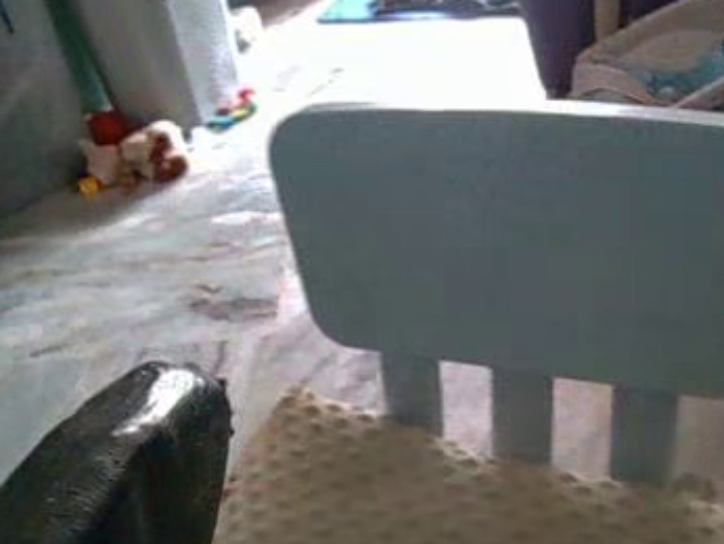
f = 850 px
the point at (450, 513) observed depth: 555 millimetres
line length the point at (70, 503) to the point at (674, 494): 556 millimetres
the point at (674, 494) depth from viewpoint: 556 millimetres
estimated depth of the point at (490, 155): 545 millimetres
viewer distance to the point at (425, 471): 592 millimetres
the point at (647, 279) observed depth: 531 millimetres
extra camera distance the point at (547, 377) compared to the point at (70, 503): 534 millimetres
